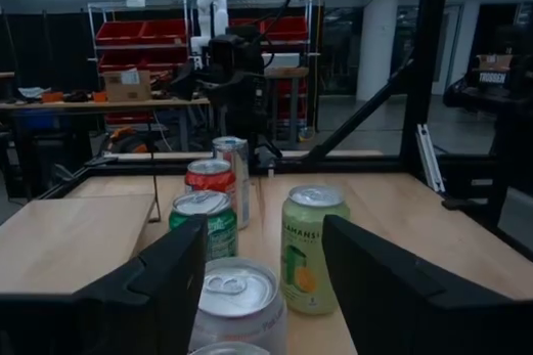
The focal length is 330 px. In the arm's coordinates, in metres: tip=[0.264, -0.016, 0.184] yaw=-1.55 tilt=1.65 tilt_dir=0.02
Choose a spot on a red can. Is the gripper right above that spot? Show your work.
Red can: at (211, 176)
Going straight down, the gripper lands: below the picture
Error right in the picture ≈ -0.043 m
Error up in the picture ≈ 0.280 m
Picture right, in the arm's axes = (cos(yaw), sin(yaw)) = (cos(-1.55), sin(-1.55)) = (0.021, -1.000)
Picture up, in the arm's axes = (-sin(yaw), cos(yaw)) = (1.000, 0.021)
Move = error right × picture right + error up × picture up = -0.043 × (0.021, -1.000) + 0.280 × (1.000, 0.021) = (0.279, 0.049) m
Target = tip + move = (0.264, -0.016) + (0.279, 0.049) = (0.543, 0.033) m
Distance to move = √(0.279² + 0.049²) = 0.283 m
Lined up (within 0.02 m)? 0.283 ≥ 0.02, so no
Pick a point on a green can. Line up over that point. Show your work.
Green can: at (313, 202)
Going straight down, the gripper lands: below the picture
Error right in the picture ≈ 0.058 m
Error up in the picture ≈ 0.184 m
Picture right, in the arm's axes = (cos(yaw), sin(yaw)) = (cos(-1.55), sin(-1.55)) = (0.021, -1.000)
Picture up, in the arm's axes = (-sin(yaw), cos(yaw)) = (1.000, 0.021)
Move = error right × picture right + error up × picture up = 0.058 × (0.021, -1.000) + 0.184 × (1.000, 0.021) = (0.185, -0.054) m
Target = tip + move = (0.264, -0.016) + (0.185, -0.054) = (0.449, -0.070) m
Distance to move = √(0.185² + (-0.054)²) = 0.193 m
Lined up already (within 0.02 m)? 0.193 ≥ 0.02, so no
